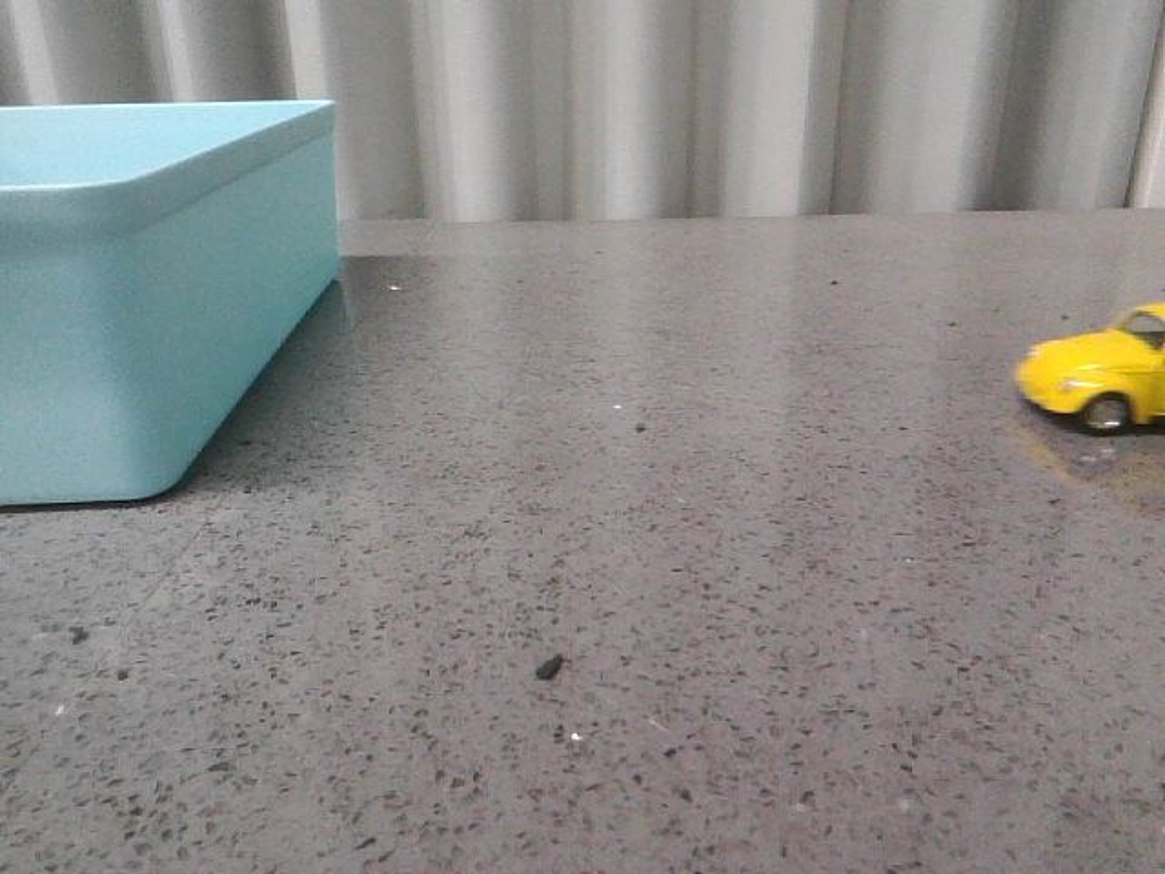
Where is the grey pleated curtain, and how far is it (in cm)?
(446, 108), 71.7 cm
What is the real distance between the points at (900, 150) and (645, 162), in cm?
21.6
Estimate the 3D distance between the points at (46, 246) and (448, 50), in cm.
50.6
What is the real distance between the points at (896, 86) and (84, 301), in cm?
66.6
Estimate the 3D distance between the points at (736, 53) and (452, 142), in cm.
24.0
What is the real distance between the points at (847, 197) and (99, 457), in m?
0.678
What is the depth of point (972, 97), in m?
0.693
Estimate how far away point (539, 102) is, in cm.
74.8
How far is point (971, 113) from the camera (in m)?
0.697
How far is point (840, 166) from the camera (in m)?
0.788
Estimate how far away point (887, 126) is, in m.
0.745
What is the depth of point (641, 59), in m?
0.680
